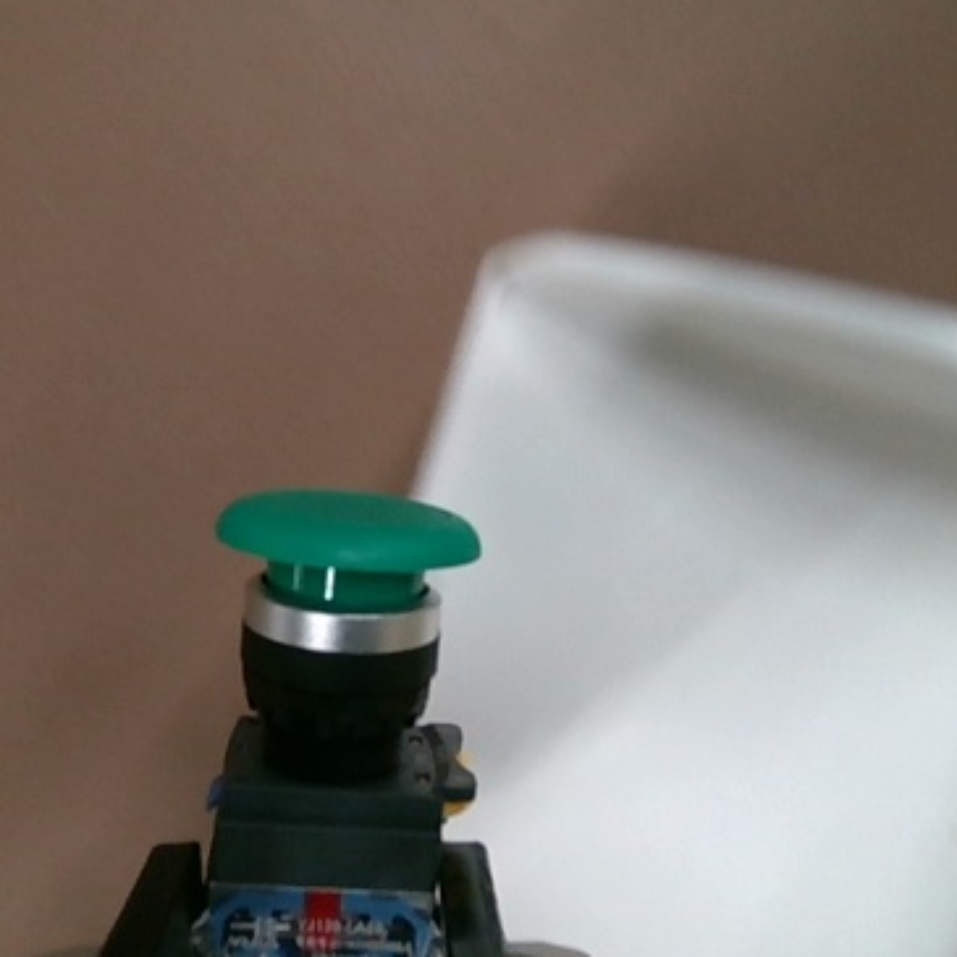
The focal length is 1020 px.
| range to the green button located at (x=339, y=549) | 14 centimeters |
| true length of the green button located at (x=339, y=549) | 3 centimeters |
